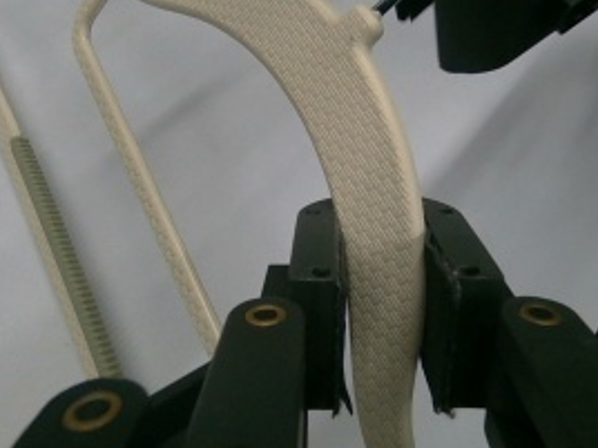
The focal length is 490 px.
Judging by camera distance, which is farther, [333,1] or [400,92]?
[333,1]

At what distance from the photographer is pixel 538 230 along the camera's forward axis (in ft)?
0.63

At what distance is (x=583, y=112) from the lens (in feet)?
0.73

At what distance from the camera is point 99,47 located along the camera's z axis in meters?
0.20

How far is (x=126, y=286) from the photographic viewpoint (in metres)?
0.16

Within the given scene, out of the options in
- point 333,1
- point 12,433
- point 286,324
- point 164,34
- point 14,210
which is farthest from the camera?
point 333,1

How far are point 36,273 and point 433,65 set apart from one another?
0.607ft

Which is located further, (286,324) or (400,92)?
(400,92)

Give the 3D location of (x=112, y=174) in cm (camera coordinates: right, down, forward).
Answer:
(-6.8, -1.8, 18.1)

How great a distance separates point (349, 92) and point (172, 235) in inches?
4.22

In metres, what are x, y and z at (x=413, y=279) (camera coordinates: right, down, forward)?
(0.020, 0.009, 0.081)

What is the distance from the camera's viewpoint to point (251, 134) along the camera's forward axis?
195 millimetres

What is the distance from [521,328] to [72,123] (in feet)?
0.59

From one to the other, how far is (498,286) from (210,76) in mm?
168

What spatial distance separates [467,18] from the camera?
83mm

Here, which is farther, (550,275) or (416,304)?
(550,275)

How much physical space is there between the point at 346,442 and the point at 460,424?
3.7 centimetres

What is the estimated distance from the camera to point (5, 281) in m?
0.16

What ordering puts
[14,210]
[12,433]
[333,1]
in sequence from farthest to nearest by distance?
[333,1] → [14,210] → [12,433]

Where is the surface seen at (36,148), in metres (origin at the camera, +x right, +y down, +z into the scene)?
(-0.096, -0.028, 0.182)

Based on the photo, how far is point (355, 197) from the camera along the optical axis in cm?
8.3

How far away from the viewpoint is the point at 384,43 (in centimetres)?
22.6
